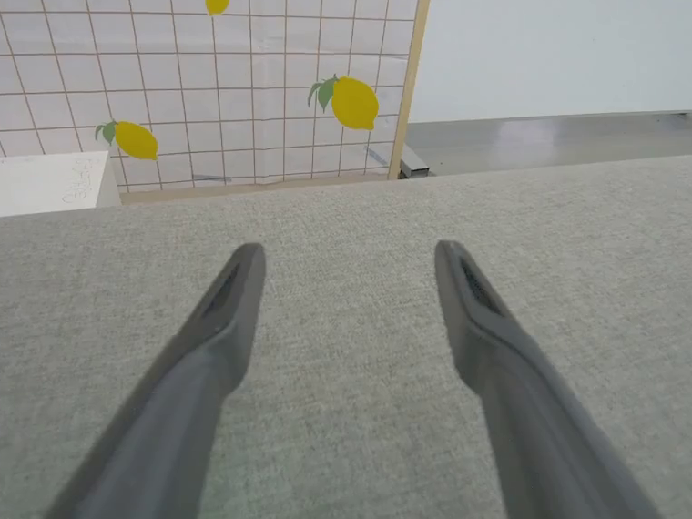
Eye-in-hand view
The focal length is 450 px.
If I'm looking through this camera, how far away is the gridded white backdrop at (25,50), in millimeters? A rough figure will do. Just the number.
=> 515
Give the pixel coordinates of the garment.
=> Garment not visible.
Which of the surface at (457,479) and the surface at (518,468) is at the front, depth-wise?
=> surface at (518,468)
What's the distance from my viewpoint to the surface at (109,64), in millimeters? A rough figure will do. Just the number.
=> 555
Depth difference? the white box at (7,189) vs. the surface at (675,329). [millimeters] A rough figure will do. Just the number.
=> 390
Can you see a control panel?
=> No.
